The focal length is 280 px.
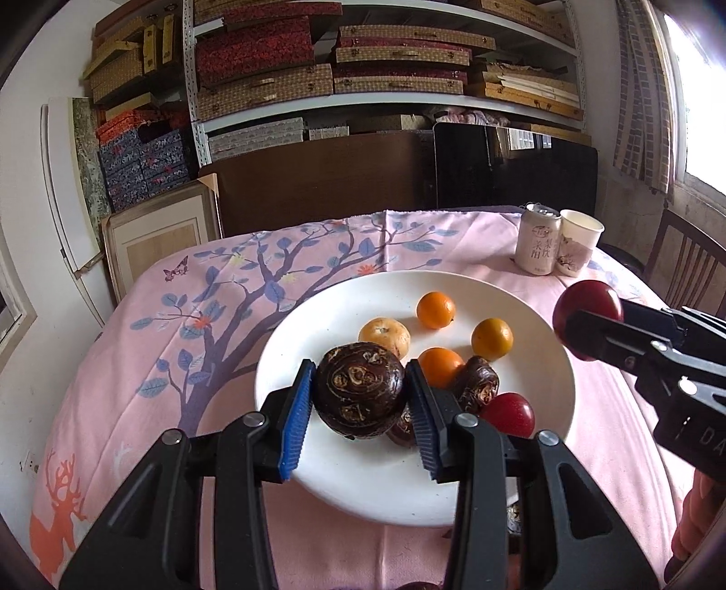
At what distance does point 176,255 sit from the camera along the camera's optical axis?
490 millimetres

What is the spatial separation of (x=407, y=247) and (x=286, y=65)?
86.8 cm

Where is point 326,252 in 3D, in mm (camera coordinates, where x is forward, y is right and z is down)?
(424, -51, -71)

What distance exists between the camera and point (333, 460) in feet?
0.532

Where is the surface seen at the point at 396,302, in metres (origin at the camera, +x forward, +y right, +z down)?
(0.297, 0.040, 0.004)

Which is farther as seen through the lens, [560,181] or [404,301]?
[560,181]

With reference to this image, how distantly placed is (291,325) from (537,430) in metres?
0.225

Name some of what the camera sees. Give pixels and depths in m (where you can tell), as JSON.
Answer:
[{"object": "dark brown water chestnut", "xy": [360, 395]}, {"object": "chair", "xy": [690, 268]}, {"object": "white plate", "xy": [313, 345], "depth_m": 0.255}]

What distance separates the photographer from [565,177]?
0.976 m

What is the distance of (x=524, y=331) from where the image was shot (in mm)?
231

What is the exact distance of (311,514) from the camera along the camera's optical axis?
14.0cm

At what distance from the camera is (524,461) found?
0.203 feet

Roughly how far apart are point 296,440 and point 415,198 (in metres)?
1.114

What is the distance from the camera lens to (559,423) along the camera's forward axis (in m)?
0.141

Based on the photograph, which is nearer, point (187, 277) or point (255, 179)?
point (187, 277)

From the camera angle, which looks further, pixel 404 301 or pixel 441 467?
pixel 404 301

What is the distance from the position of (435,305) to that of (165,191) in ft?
3.916

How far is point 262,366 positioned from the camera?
205 millimetres
